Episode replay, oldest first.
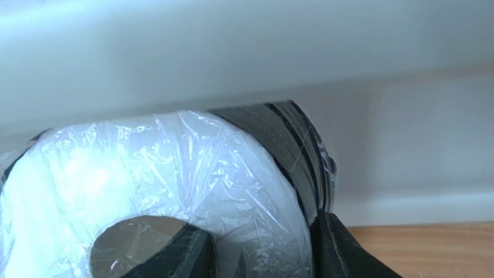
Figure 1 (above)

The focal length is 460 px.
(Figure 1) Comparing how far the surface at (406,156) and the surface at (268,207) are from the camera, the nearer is the surface at (268,207).
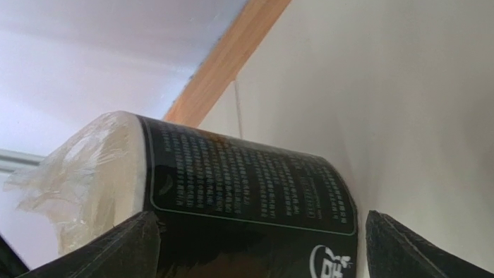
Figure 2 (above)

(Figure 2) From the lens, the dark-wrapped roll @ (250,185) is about 7.2 in away.
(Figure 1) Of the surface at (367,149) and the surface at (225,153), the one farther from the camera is the surface at (367,149).
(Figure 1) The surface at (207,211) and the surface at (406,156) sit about 6.1 in from each other.
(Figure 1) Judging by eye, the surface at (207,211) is 4.7 in from the camera.
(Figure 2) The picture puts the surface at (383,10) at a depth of 8.9 in.
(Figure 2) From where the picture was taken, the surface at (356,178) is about 8.4 in away.
